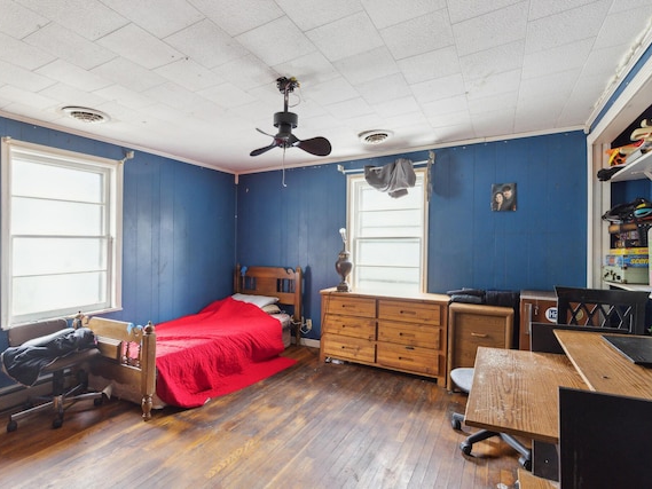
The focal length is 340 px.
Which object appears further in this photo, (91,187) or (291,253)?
(291,253)

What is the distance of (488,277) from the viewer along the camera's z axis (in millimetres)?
3574

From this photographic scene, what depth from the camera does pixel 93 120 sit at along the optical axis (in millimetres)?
2922

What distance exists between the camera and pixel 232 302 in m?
4.48

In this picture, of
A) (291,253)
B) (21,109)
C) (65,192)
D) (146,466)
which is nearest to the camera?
(146,466)

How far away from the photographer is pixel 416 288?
403cm

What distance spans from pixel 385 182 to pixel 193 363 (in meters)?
2.71

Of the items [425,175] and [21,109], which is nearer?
[21,109]

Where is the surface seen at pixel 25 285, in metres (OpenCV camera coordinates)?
(-2.70, 0.37, 2.99)

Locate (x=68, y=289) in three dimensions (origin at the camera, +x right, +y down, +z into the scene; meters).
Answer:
(-2.54, 0.44, 3.29)

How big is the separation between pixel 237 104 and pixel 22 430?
2869 millimetres

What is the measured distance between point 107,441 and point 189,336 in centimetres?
117

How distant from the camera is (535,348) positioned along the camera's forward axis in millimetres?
1702

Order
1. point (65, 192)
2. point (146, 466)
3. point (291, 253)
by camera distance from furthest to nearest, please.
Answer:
point (291, 253) → point (65, 192) → point (146, 466)

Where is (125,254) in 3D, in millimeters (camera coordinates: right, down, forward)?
(-2193, 112, 3673)

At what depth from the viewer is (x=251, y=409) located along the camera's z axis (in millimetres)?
2767

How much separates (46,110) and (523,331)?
4360 mm

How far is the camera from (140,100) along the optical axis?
2.57 meters

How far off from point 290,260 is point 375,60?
10.1 feet

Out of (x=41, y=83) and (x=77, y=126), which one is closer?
(x=41, y=83)

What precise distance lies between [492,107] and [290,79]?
165 cm

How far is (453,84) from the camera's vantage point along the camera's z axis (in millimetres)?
2381

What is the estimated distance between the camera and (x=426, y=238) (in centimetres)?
388
